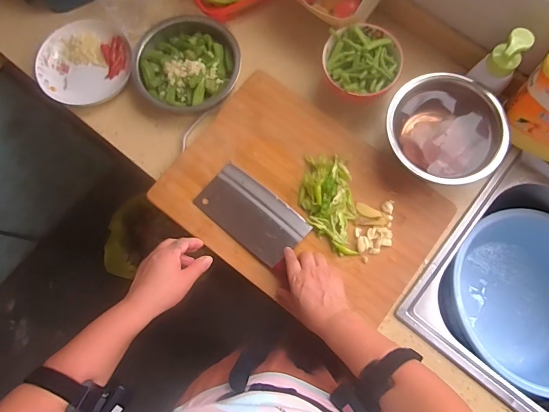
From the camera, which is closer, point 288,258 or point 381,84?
point 288,258

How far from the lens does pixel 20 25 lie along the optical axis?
83.9 cm

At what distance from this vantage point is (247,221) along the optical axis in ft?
2.137

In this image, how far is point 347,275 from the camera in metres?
0.628

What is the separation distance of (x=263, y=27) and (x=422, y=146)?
1.300 ft

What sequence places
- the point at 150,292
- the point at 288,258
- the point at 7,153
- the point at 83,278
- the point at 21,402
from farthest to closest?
the point at 83,278 > the point at 7,153 > the point at 288,258 > the point at 150,292 > the point at 21,402

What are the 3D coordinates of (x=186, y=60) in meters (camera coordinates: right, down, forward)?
(-0.160, -0.265, 0.714)

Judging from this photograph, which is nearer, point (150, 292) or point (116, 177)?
point (150, 292)

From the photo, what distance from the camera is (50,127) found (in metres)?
1.153

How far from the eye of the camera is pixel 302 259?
58.4 centimetres

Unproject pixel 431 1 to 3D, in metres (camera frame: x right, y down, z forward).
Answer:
(0.282, -0.365, 0.669)

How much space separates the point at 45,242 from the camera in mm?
1458

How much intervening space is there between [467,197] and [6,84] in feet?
3.433

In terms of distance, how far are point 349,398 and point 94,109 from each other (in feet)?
2.154

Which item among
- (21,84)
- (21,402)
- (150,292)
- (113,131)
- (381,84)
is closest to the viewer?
(21,402)

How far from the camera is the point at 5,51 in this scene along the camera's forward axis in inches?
32.65

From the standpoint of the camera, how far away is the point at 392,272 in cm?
62.4

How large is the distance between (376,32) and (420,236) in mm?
368

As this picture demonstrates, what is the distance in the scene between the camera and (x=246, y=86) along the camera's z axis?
718 mm

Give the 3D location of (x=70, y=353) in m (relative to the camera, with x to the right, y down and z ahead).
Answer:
(-0.222, 0.162, 0.437)

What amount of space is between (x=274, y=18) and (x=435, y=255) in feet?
1.804

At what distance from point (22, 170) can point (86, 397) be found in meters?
0.960
